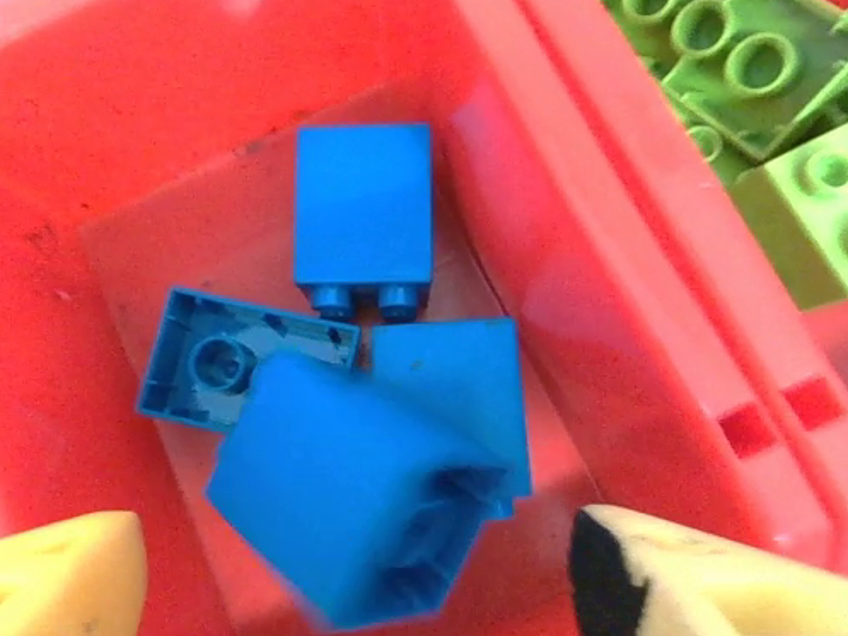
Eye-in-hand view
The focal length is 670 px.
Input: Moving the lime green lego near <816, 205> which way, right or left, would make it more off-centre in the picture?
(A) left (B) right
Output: B
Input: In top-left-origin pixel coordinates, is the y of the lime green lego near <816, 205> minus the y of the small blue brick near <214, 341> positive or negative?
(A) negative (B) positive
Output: A
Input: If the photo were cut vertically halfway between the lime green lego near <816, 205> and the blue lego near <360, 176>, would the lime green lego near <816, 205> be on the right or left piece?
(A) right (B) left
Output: A
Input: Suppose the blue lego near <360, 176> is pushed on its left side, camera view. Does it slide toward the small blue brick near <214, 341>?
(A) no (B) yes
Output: A
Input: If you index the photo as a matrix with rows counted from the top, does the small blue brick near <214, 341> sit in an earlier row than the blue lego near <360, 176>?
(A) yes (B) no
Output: B
